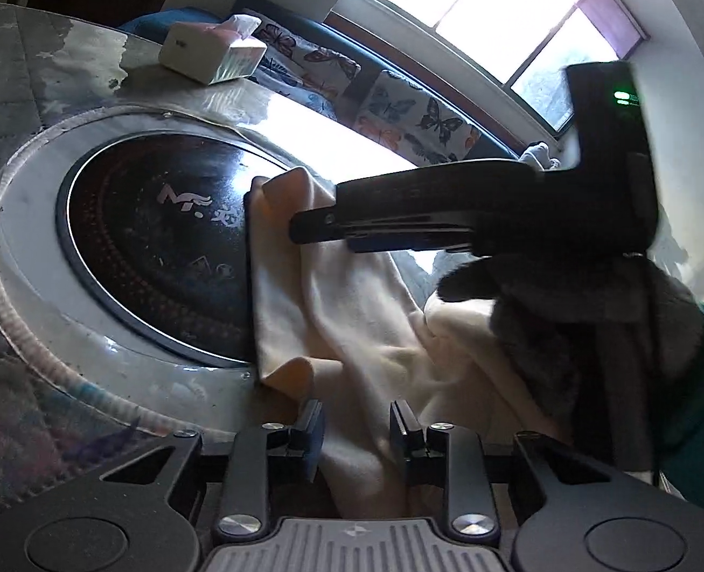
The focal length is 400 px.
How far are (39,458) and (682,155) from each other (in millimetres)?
2936

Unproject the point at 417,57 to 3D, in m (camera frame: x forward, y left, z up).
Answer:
(2.337, -0.426, 1.541)

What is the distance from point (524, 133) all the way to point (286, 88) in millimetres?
2106

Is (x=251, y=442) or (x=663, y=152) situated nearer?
(x=251, y=442)

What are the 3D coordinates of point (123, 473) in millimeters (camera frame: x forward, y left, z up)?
(72, 52, -41)

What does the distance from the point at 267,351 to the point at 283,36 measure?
176.0 centimetres

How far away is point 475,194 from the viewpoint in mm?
147

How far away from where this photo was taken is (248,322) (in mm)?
210

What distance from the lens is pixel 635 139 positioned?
12.6 centimetres

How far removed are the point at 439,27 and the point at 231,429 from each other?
2.953 meters

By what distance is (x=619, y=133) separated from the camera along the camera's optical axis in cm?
12.9

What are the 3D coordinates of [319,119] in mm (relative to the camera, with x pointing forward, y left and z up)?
(528, 46, 236)

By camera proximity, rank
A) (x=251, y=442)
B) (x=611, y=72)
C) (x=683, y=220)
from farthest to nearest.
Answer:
(x=683, y=220) > (x=611, y=72) > (x=251, y=442)

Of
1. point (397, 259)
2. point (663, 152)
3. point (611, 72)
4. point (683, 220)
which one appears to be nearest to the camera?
point (611, 72)

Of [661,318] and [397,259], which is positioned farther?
[397,259]

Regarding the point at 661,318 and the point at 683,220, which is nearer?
the point at 661,318

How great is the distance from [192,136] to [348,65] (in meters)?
1.617

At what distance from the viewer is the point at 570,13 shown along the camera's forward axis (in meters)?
2.174

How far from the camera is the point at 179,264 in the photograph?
209 millimetres

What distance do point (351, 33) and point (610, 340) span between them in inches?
90.49

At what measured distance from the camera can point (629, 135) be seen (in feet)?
0.417

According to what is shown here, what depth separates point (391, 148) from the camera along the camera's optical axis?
1.810 m

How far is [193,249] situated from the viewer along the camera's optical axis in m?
0.224
